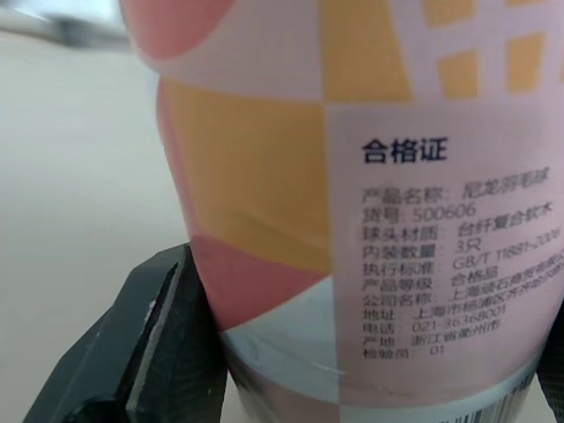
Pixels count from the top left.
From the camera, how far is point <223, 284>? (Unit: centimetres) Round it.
6
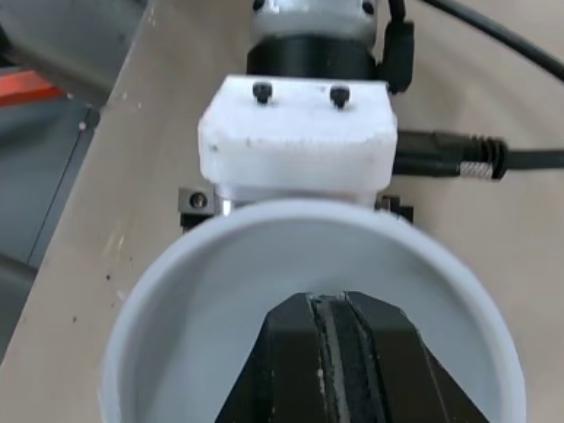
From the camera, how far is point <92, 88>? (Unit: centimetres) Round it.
47
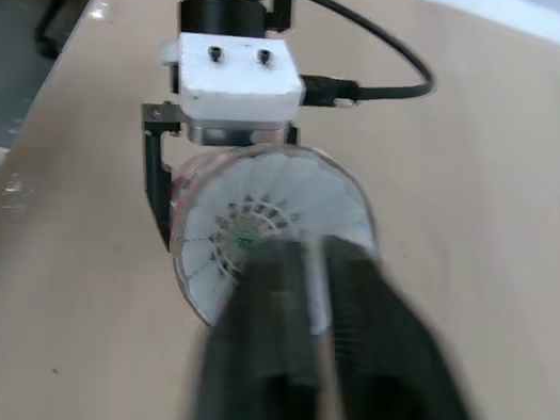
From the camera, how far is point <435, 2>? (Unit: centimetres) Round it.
60
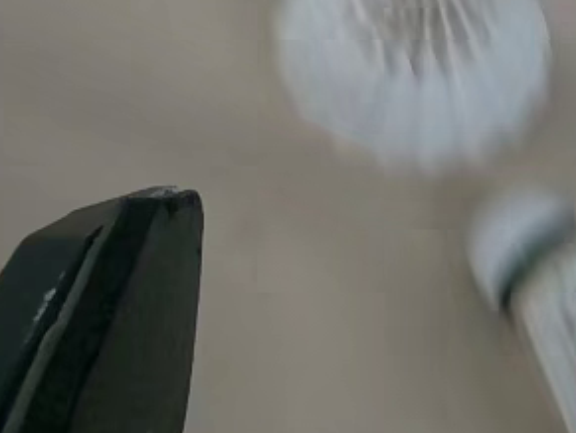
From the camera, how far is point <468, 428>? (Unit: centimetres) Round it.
14
